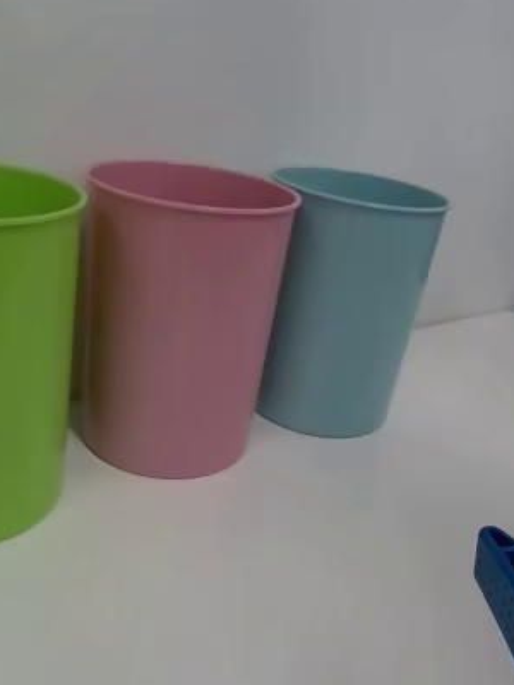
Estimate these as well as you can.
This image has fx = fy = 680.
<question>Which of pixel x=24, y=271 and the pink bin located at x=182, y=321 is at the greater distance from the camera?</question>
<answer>It's the pink bin located at x=182, y=321.</answer>
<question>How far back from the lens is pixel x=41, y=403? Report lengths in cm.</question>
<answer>Its depth is about 42.1 cm.</answer>
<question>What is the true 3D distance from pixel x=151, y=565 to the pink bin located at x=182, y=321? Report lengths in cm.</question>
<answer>Around 16.7 cm.</answer>
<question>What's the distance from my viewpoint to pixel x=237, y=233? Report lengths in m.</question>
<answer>Depth: 0.462 m.</answer>
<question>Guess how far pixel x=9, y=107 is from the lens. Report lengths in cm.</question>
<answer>Somewhere near 49.8 cm.</answer>
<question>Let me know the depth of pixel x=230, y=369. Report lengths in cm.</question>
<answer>It's 51.2 cm away.</answer>
